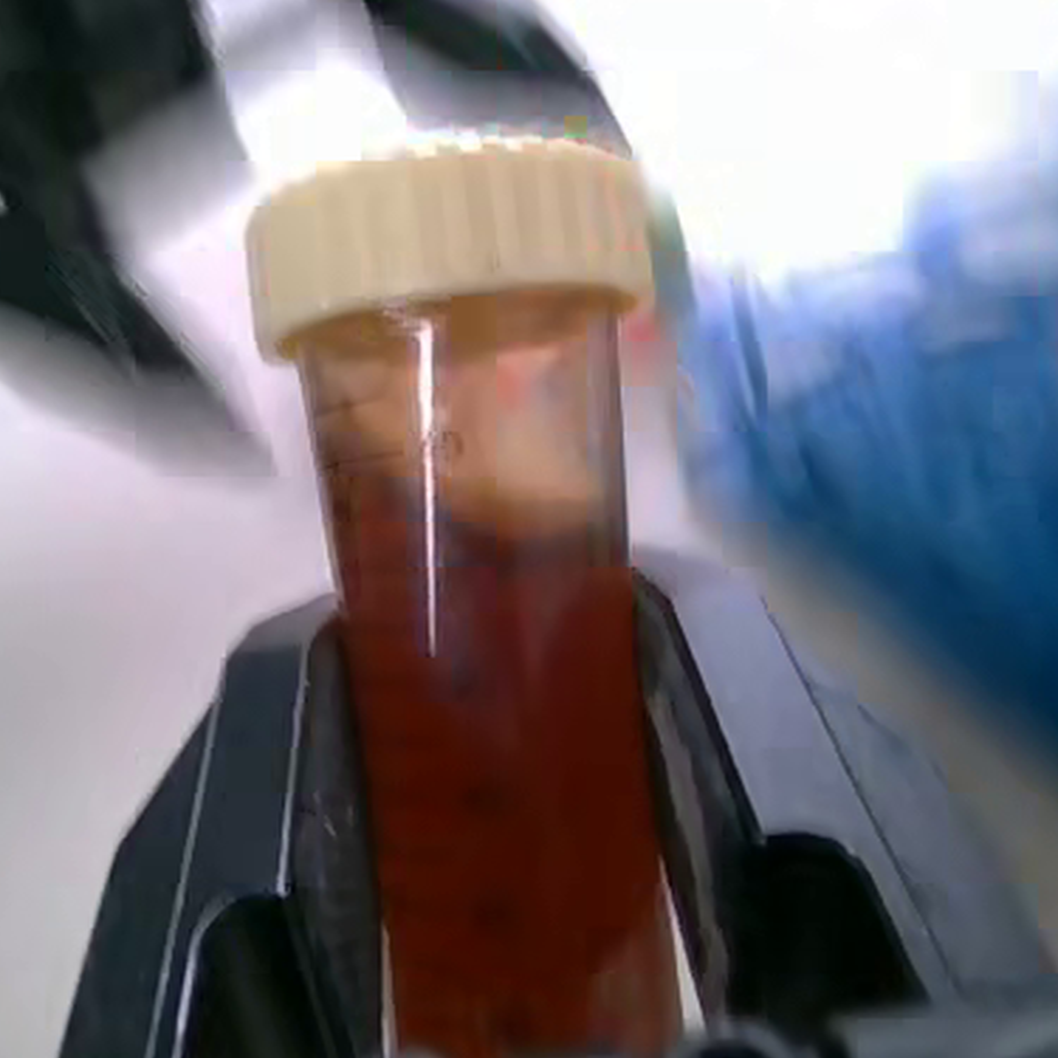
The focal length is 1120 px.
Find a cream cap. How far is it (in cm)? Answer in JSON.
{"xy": [447, 215], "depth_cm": 7.7}
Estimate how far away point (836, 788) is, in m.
0.062
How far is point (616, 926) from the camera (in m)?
0.083
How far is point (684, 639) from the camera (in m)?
0.078
